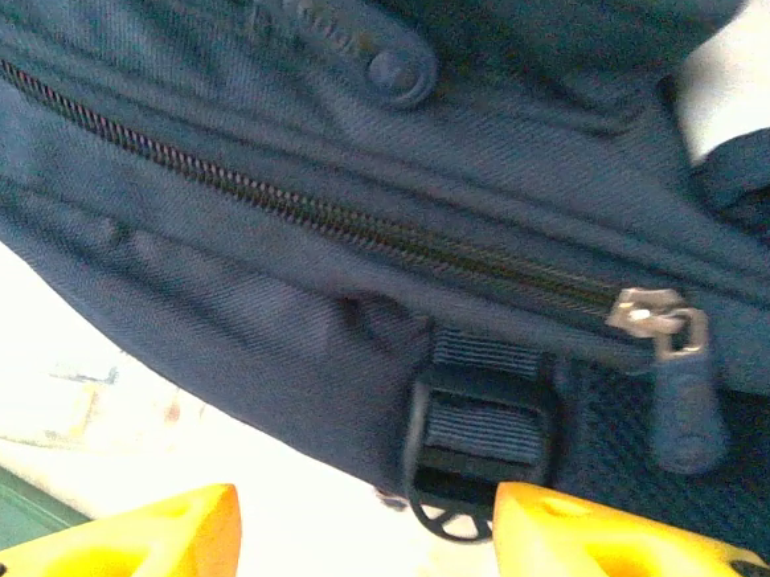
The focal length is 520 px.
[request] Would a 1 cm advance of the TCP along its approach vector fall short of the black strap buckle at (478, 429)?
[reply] Yes.
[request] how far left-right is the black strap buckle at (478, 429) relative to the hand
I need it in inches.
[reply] 1 right
